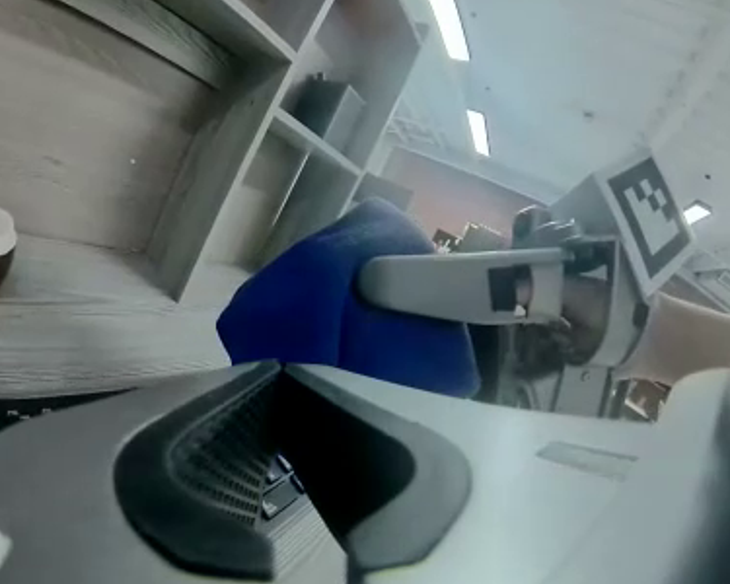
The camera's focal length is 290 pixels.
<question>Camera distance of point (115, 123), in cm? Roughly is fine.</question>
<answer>23 cm</answer>
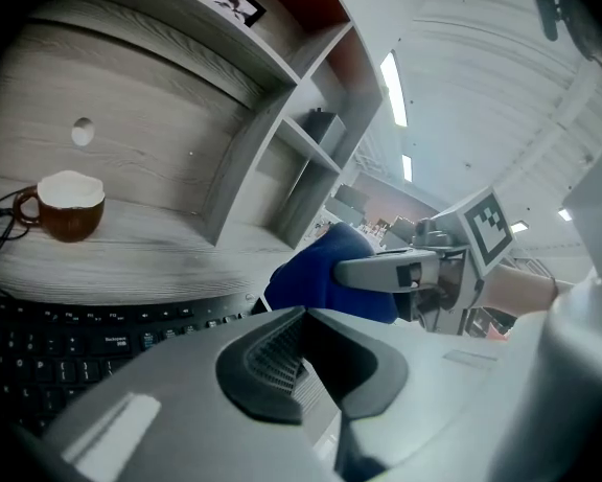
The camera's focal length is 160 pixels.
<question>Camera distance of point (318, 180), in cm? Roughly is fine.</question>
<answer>47 cm</answer>
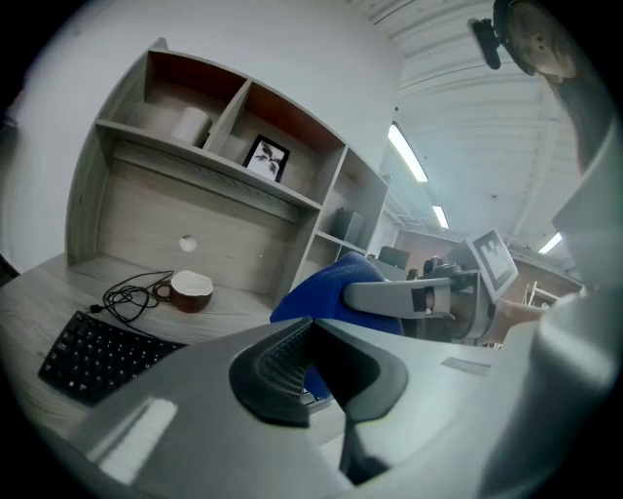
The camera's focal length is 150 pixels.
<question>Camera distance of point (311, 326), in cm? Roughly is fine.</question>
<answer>10 cm</answer>
